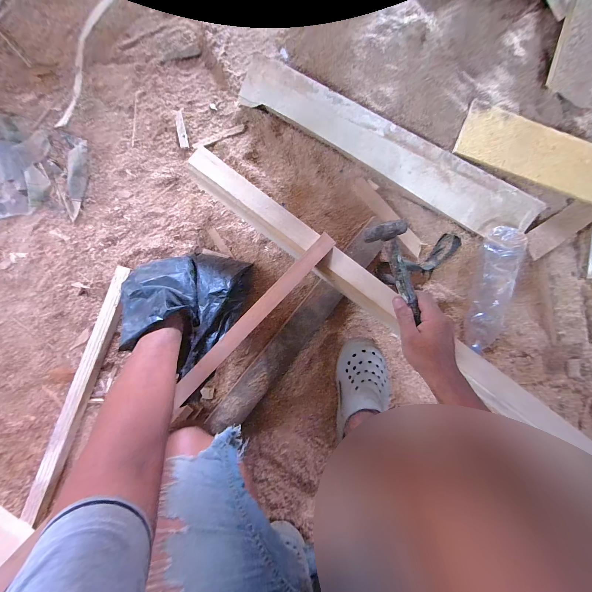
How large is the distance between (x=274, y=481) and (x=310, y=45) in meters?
1.072

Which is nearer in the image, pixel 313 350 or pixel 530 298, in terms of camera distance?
pixel 313 350

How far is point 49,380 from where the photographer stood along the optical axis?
1.984 feet

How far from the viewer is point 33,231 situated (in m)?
0.598

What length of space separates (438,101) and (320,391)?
2.483 feet

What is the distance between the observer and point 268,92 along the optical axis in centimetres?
60.3

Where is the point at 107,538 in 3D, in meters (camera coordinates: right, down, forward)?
(-0.155, 0.199, 0.212)

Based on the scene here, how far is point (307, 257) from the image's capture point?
468 mm

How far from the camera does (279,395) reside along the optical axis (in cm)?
64.1

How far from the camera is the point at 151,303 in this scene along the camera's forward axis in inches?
17.40

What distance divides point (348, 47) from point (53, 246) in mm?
831

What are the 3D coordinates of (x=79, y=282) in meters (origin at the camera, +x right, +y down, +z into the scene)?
(-0.502, -0.030, 0.600)

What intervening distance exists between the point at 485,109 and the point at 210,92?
25.92 inches

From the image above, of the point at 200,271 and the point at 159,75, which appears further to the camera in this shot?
the point at 159,75

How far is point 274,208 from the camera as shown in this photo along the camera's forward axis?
49.0 cm

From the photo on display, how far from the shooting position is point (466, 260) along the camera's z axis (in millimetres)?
658

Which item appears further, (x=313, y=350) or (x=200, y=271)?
(x=313, y=350)

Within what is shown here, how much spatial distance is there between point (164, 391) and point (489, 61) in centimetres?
102.7

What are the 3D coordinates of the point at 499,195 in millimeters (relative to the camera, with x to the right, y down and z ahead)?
(487, -241, 619)

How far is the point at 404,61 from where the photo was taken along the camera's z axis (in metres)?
0.608

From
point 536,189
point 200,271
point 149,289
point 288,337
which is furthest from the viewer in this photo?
point 536,189

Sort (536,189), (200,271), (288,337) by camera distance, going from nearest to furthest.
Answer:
(200,271), (288,337), (536,189)

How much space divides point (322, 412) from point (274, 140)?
0.688 m
